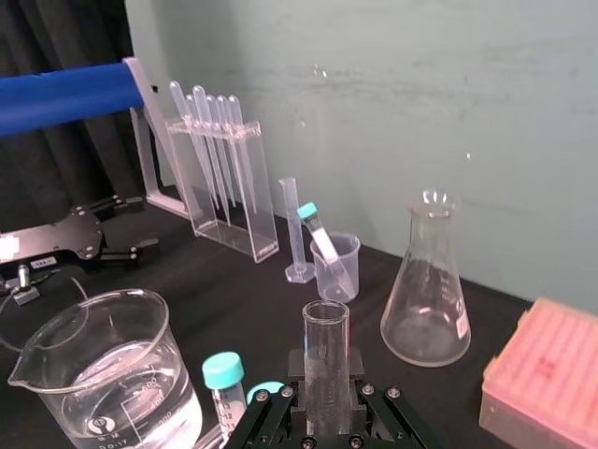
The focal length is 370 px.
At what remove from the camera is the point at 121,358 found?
300mm

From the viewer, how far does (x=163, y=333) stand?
0.806ft

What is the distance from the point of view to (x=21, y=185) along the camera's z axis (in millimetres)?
987

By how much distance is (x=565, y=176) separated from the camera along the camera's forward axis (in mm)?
553

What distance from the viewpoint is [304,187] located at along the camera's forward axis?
991 millimetres

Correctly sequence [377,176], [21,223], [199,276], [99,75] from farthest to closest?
[21,223], [377,176], [99,75], [199,276]

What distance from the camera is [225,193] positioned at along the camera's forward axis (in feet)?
1.86

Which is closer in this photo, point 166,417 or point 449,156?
point 166,417

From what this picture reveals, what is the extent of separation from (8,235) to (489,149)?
2.214ft

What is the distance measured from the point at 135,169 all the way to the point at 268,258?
565 millimetres

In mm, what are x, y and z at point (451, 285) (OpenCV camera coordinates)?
(130, 48, 321)

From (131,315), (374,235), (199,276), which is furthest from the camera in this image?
(374,235)

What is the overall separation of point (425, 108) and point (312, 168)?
1.132ft

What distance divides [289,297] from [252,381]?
12.5 centimetres

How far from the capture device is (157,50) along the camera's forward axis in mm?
1226

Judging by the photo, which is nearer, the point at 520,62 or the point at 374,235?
the point at 520,62

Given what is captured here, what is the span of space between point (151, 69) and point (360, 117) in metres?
0.91

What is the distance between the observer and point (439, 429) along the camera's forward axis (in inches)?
11.38

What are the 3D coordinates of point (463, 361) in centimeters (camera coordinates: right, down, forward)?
(15.0, 12.2, 34.1)

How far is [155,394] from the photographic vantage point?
0.25 metres

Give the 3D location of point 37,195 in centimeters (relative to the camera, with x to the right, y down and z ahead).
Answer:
(-72.1, -9.6, 99.3)

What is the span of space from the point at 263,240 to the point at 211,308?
12.6 cm
